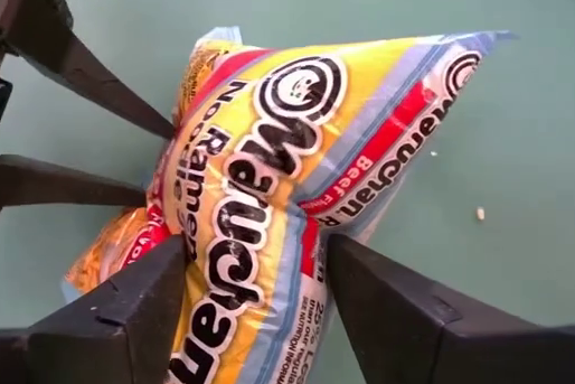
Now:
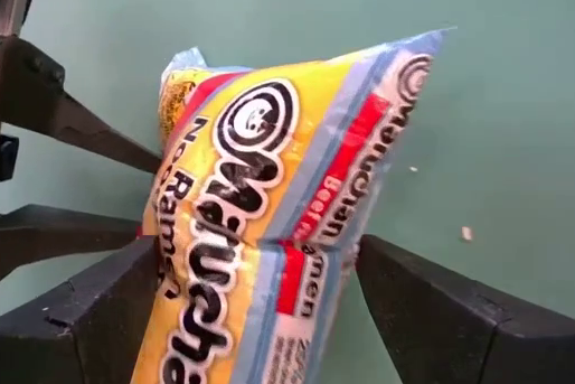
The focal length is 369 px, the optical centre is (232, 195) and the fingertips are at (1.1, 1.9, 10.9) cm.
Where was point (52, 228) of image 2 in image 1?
[47, 172]
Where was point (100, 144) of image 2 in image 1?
[108, 95]
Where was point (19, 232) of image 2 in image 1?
[14, 169]
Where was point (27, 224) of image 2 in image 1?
[20, 164]
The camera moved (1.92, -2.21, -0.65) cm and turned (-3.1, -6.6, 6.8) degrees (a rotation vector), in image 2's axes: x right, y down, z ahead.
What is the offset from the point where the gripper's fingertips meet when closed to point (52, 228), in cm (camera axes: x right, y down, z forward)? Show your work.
Match in image 1: (47, 172)
Lens distortion: small
With the camera's turn undone = (47, 172) rotated by (3.1, 6.6, -6.8) degrees = (94, 172)
Shift in y = 172 - 228 = -56 px
Pixels from centre = 172 - 195 = -23 px
Depth = (focal length * move down - pixels from centre * move ahead) / shift = (369 * (-2.21) - (-23) * (-0.65)) / (-56) = (-815.49 - 14.95) / (-56) = -830.44 / (-56) = 14.8 cm
Right of the camera = (x - centre x) * depth / focal length = (52 - 232) * 14.8 / 369 = -7.2 cm
Down from the camera = (y - centre y) * depth / focal length = (228 - 195) * 14.8 / 369 = 1.3 cm
Offset = (right, down, depth) - fingertips = (-7.2, 1.3, 14.8) - (1.1, 1.9, 10.9) = (-8.3, -0.6, 3.9) cm
Between the fingers? no
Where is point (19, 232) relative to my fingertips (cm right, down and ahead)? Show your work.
Match in image 1: (14, 169)
Lens distortion: small
With the camera's turn undone = (14, 169) rotated by (3.1, 6.6, -6.8) degrees = (65, 173)
Shift in y = 173 - 232 = -59 px
Pixels from centre = 173 - 195 = -22 px
Depth = (focal length * move down - pixels from centre * move ahead) / shift = (369 * (-2.21) - (-22) * (-0.65)) / (-59) = (-815.49 - 14.3) / (-59) = -829.79 / (-59) = 14.1 cm
Right of the camera = (x - centre x) * depth / focal length = (19 - 232) * 14.1 / 369 = -8.1 cm
Down from the camera = (y - centre y) * depth / focal length = (232 - 195) * 14.1 / 369 = 1.4 cm
Offset = (right, down, depth) - fingertips = (-8.1, 1.4, 14.1) - (1.1, 1.9, 10.9) = (-9.2, -0.5, 3.2) cm
Between the fingers? no
